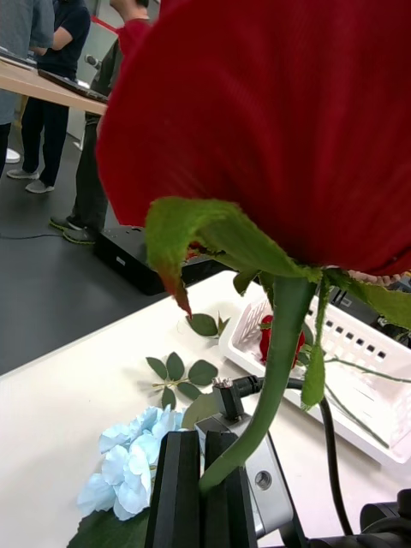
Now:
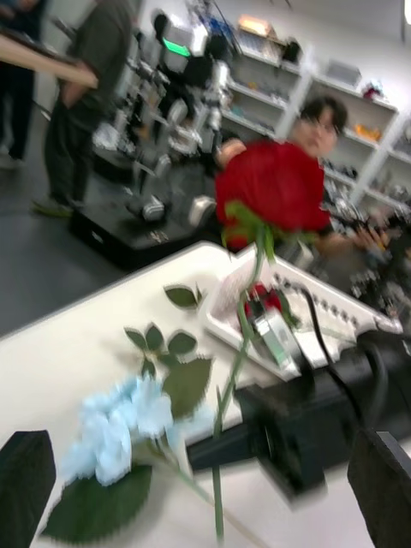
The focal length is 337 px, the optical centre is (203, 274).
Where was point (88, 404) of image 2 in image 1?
[108, 435]
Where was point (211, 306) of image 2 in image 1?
[232, 334]
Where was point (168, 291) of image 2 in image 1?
[189, 319]
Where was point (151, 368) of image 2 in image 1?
[171, 397]
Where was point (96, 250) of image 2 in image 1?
[119, 273]
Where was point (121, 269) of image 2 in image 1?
[144, 294]
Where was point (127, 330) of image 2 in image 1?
[148, 358]
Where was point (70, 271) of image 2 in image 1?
[94, 293]
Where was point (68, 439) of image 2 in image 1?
[87, 469]
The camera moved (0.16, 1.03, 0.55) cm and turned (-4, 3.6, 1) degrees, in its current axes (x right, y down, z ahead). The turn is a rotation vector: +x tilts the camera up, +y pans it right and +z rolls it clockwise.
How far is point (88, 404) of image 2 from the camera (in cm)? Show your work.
Same point in image 1: (108, 435)
Lens distortion: small
With the camera's turn undone = (108, 435) rotated by (4, -3.6, -1) degrees = (91, 412)
Disparity in y = 412 - 404 = 8 px, too small to triangulate
Depth by eye: about 36.0 cm
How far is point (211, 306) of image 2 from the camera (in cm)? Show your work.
Same point in image 1: (232, 334)
Lens distortion: small
With the camera's turn undone = (232, 334) rotated by (4, -3.6, -1) degrees = (211, 309)
Disparity in y = 309 - 306 = 3 px, too small to triangulate
Depth by eye: about 62.0 cm
